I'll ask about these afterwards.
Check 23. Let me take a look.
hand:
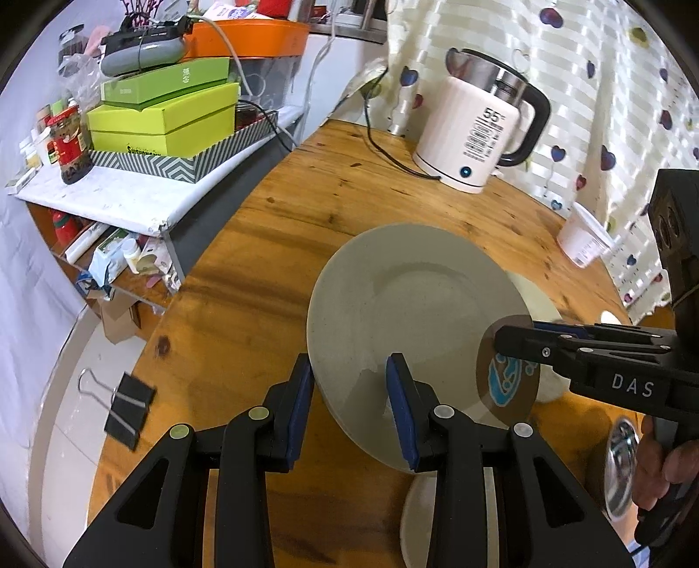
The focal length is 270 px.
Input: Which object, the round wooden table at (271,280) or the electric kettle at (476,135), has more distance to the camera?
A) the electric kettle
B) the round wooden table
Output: A) the electric kettle
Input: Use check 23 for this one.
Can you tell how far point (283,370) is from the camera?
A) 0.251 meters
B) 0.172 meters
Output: B) 0.172 meters
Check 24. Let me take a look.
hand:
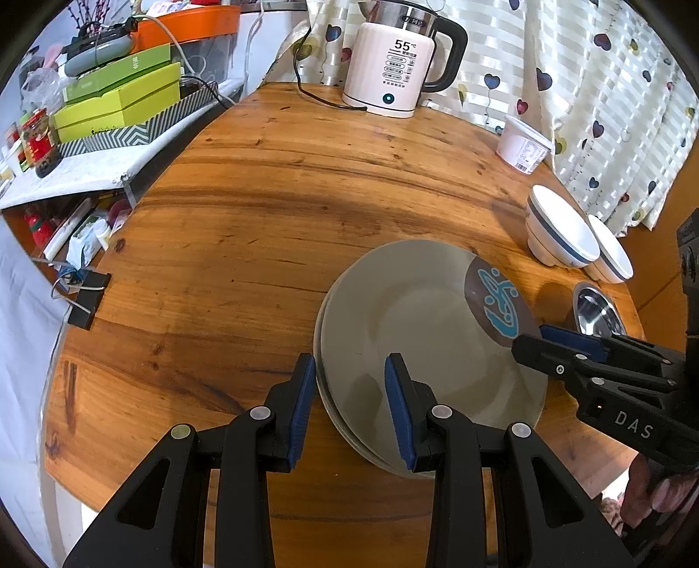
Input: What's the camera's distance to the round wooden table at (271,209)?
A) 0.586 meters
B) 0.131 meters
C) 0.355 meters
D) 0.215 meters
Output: D) 0.215 meters
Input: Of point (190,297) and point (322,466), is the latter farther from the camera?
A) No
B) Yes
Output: A) No
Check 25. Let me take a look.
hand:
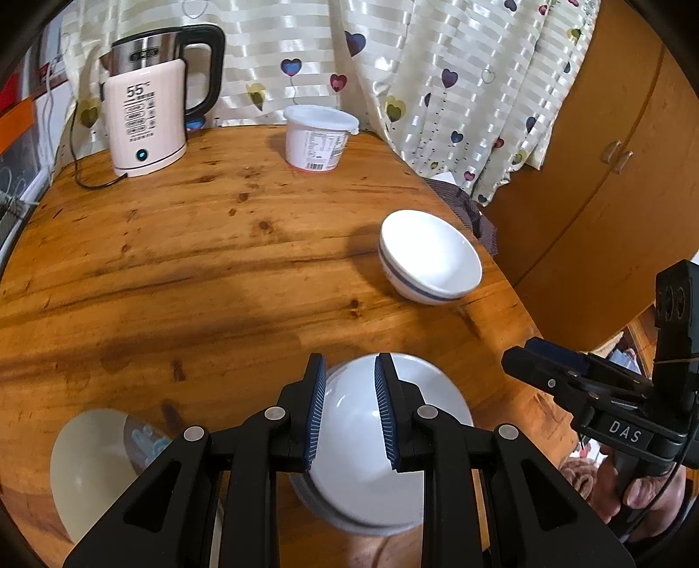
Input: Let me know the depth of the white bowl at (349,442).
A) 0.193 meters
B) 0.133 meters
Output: B) 0.133 meters
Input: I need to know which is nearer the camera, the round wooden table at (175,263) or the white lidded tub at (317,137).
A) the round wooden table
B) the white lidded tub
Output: A) the round wooden table
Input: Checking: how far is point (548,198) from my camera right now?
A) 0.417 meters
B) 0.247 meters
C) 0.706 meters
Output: C) 0.706 meters
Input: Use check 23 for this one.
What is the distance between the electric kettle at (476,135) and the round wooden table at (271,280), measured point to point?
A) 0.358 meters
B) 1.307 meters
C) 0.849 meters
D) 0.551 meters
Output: A) 0.358 meters
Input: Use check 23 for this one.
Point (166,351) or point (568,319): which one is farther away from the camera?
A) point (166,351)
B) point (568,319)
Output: B) point (568,319)
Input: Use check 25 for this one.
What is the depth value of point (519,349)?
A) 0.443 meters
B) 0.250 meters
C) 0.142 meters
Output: C) 0.142 meters
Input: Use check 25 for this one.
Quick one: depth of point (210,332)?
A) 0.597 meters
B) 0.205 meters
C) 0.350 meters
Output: B) 0.205 meters
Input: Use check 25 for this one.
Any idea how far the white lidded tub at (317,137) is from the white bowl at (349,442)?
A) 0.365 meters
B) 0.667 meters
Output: A) 0.365 meters
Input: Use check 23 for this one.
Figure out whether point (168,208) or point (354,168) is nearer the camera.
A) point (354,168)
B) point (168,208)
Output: B) point (168,208)
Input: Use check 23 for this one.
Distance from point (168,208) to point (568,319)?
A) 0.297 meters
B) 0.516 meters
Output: B) 0.516 meters
